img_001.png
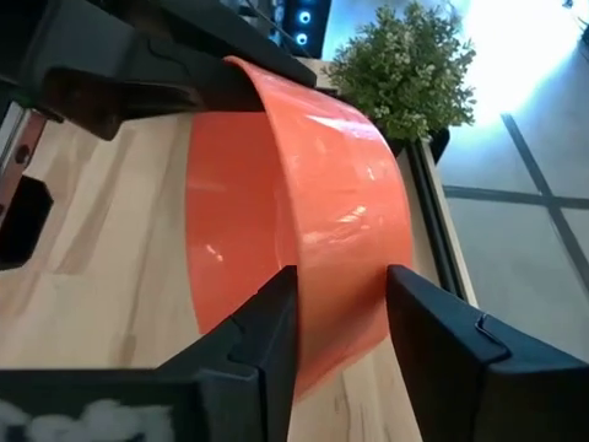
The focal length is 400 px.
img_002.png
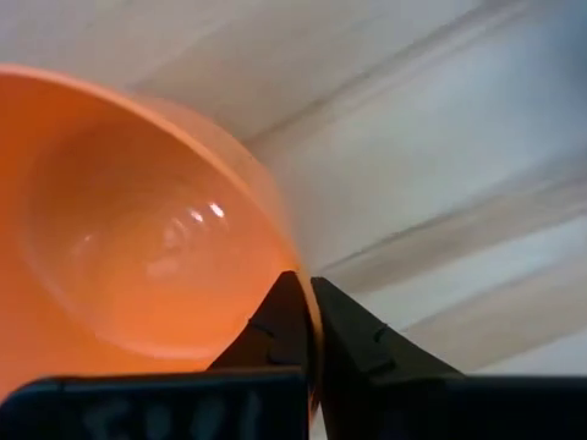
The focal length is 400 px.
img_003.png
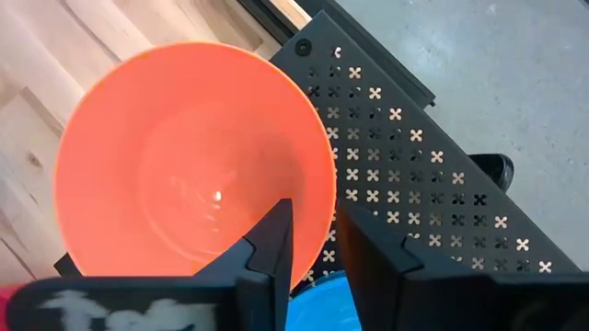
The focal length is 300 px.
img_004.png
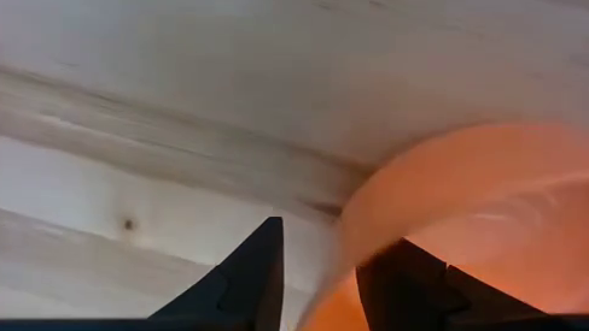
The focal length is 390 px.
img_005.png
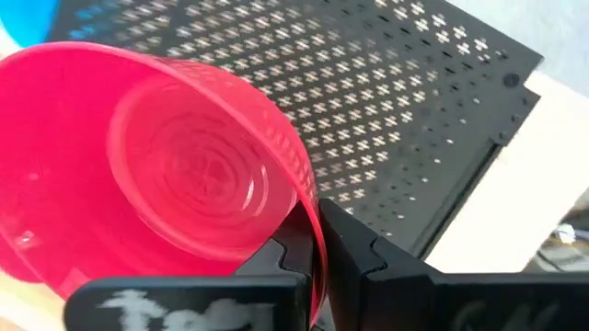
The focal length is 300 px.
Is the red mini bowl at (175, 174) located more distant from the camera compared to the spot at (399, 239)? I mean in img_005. no
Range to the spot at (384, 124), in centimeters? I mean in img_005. 32.9
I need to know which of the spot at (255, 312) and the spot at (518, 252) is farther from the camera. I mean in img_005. spot at (518, 252)
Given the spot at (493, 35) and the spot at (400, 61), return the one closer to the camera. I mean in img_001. spot at (400, 61)
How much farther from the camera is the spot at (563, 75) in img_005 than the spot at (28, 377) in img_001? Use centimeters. 28.2
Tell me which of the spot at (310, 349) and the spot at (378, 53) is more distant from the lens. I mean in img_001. spot at (378, 53)
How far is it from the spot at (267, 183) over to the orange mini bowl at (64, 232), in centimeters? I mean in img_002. 7.0
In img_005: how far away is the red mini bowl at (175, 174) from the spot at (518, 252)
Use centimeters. 39.7
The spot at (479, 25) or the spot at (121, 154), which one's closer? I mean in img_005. spot at (121, 154)
